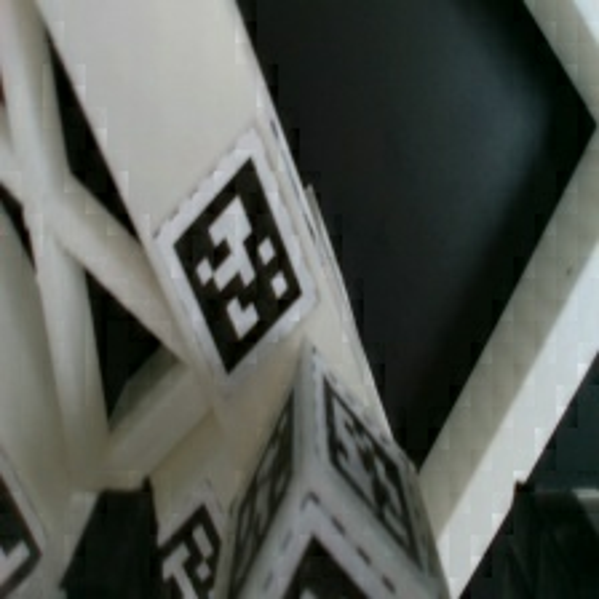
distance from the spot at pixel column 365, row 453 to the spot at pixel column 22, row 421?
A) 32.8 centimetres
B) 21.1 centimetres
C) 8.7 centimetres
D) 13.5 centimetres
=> C) 8.7 centimetres
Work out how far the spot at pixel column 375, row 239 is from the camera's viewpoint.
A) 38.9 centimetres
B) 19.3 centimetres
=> B) 19.3 centimetres
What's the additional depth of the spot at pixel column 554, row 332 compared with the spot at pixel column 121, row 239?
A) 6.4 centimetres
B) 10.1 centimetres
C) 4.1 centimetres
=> A) 6.4 centimetres
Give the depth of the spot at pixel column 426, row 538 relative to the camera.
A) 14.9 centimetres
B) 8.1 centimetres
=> B) 8.1 centimetres
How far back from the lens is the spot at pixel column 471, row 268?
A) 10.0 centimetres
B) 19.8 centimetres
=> B) 19.8 centimetres
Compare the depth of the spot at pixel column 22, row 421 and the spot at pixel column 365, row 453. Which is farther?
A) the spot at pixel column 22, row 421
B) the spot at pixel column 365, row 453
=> A) the spot at pixel column 22, row 421
